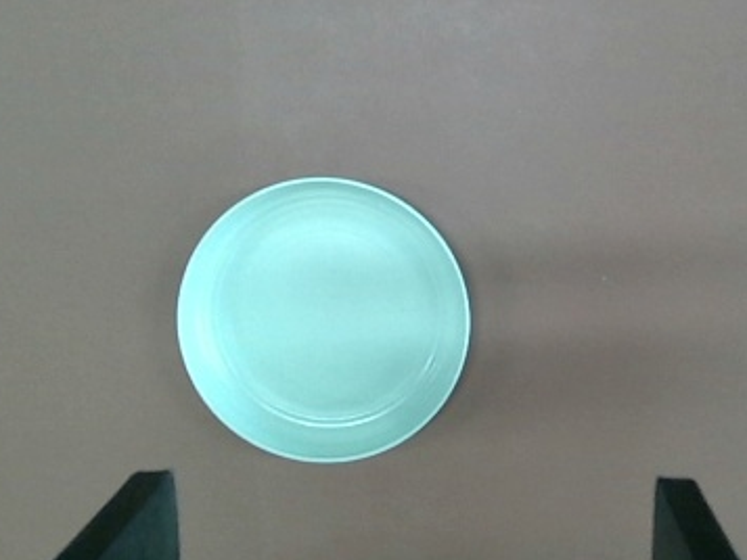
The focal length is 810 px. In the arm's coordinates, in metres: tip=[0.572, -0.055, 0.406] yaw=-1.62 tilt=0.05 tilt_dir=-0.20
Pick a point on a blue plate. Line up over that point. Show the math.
Blue plate: pixel (325, 306)
Spot straight below the gripper: (451, 245)
Gap right in the image ~ -0.089 m
Gap up in the image ~ -0.040 m
Image right, in the arm's axes = (cos(yaw), sin(yaw)) = (cos(-1.62), sin(-1.62)) = (-0.049, -0.999)
Image up, in the arm's axes = (-sin(yaw), cos(yaw)) = (0.999, -0.049)
Move = gap right * image right + gap up * image up = -0.089 * (-0.049, -0.999) + (-0.040) * (0.999, -0.049) = (-0.036, 0.091) m
New position = tip + move = (0.572, -0.055) + (-0.036, 0.091) = (0.536, 0.036) m
Length of the move = sqrt((-0.036)**2 + 0.091**2) = 0.098 m
Lined up before the move (within 0.02 m)? 0.098 >= 0.02, so no
